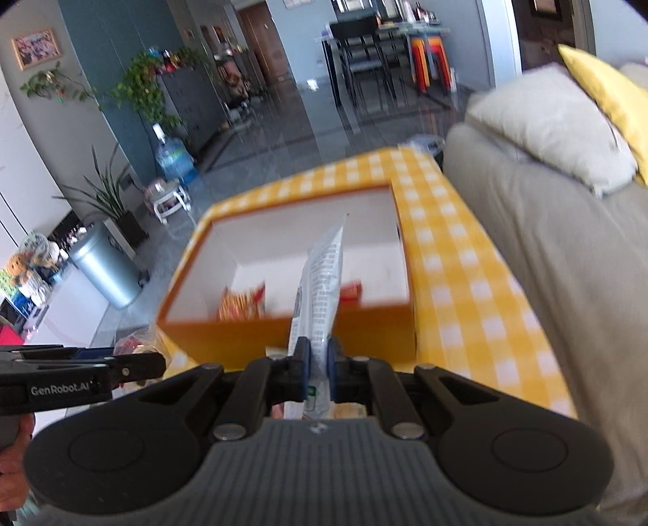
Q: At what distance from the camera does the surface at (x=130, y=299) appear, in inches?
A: around 51.5 in
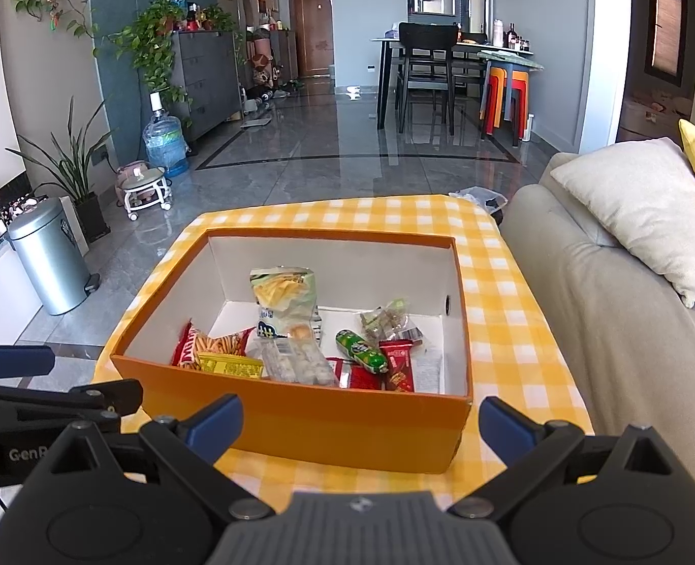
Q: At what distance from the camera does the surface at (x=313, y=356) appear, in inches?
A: around 14.2 in
